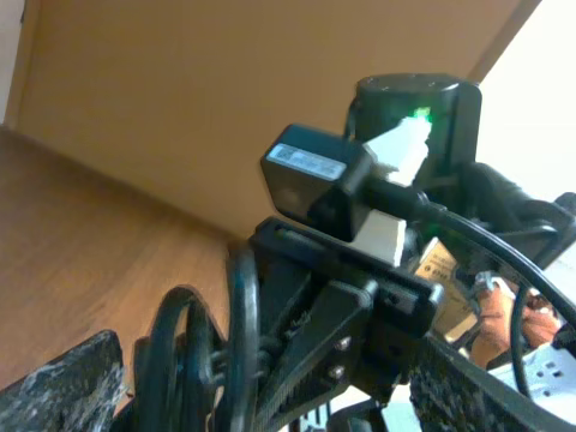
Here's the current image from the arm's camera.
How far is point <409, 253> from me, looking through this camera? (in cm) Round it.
22
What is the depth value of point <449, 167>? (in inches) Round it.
10
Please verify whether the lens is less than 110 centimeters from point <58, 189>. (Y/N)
Y
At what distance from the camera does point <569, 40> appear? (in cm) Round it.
163
